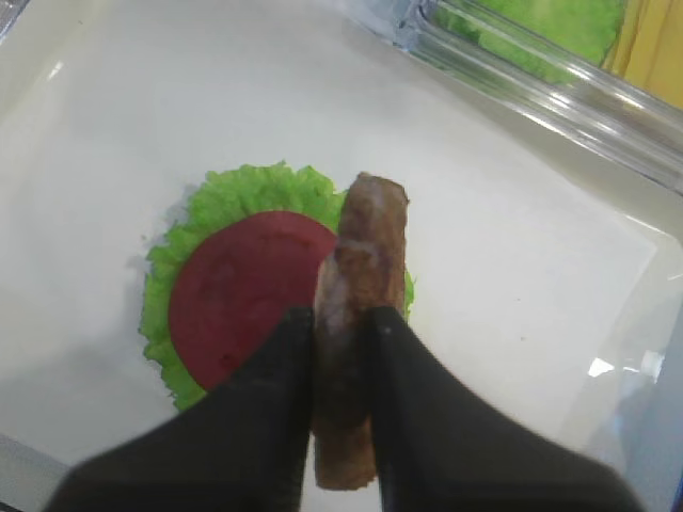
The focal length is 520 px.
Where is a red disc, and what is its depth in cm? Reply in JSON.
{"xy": [252, 271], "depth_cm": 21.9}
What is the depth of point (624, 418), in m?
0.26
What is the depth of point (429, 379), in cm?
8.4
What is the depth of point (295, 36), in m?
0.26
